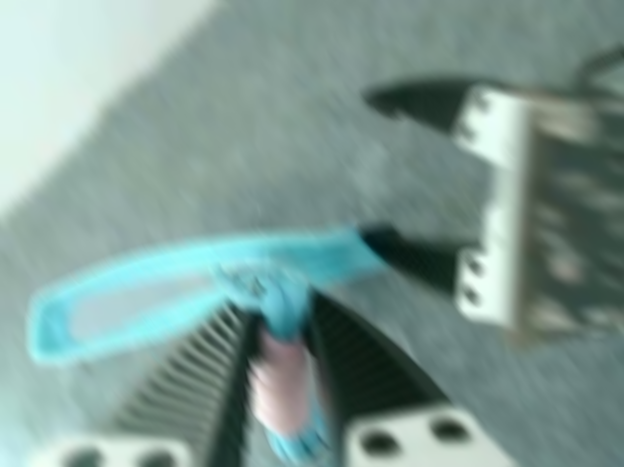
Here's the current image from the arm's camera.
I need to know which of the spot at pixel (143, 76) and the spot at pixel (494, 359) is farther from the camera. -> the spot at pixel (143, 76)
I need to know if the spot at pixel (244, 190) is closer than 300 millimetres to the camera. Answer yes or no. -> no
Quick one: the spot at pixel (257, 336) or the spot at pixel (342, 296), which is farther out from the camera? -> the spot at pixel (342, 296)
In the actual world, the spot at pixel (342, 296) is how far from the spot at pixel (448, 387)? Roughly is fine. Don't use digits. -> ninety-four millimetres
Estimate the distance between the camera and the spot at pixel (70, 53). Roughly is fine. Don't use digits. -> three hundred seventy-five millimetres
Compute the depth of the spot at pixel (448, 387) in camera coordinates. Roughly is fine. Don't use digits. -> two hundred ninety-six millimetres
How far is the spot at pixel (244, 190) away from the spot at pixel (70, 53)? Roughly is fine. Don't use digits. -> one hundred eighty-eight millimetres
